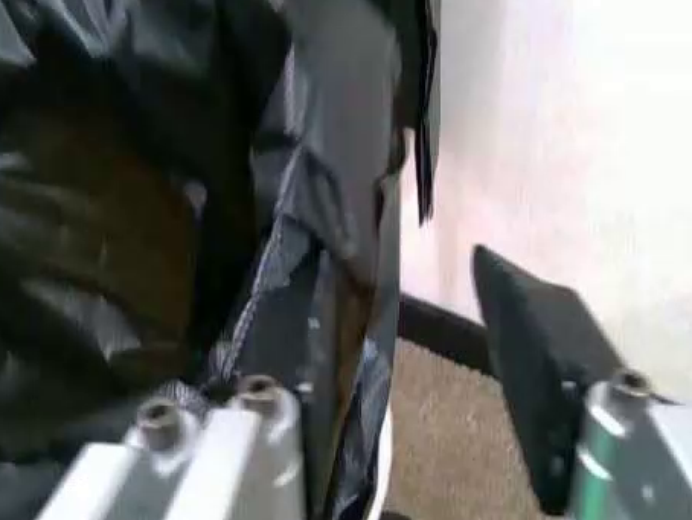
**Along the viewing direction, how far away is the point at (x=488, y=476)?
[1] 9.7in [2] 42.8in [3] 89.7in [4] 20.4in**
4

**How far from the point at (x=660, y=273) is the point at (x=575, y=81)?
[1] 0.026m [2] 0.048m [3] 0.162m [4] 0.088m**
3

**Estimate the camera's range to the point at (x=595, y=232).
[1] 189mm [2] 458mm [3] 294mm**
2

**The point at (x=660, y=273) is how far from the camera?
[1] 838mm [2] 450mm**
2

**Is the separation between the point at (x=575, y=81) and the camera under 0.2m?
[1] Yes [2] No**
2

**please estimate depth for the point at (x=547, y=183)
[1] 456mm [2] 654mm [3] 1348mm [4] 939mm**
1

